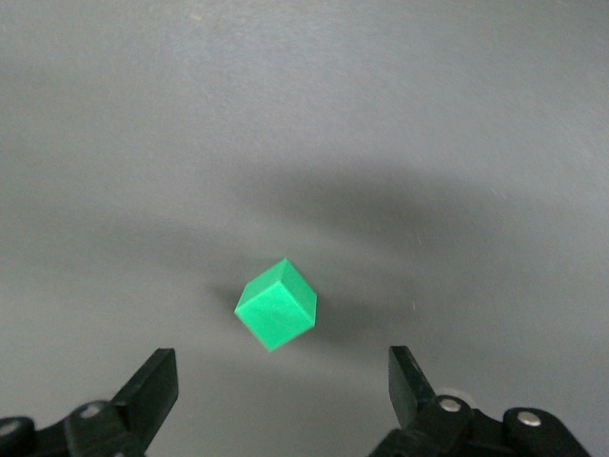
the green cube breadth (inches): 1.8
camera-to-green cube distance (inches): 8.4
